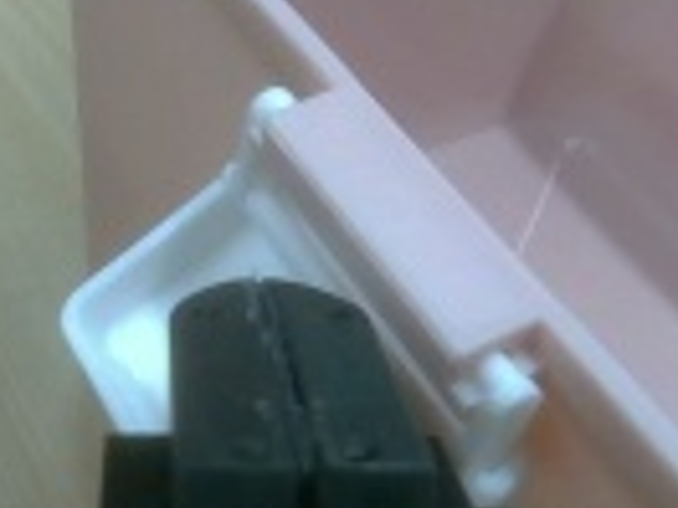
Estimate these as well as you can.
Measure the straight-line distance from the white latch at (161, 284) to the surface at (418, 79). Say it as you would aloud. Eighteen centimetres
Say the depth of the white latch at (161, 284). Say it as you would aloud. Ten centimetres
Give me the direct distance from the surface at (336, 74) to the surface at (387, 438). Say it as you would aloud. Four centimetres
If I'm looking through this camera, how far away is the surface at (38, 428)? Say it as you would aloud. Twenty-two centimetres
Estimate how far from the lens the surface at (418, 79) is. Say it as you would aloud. Twenty-seven centimetres
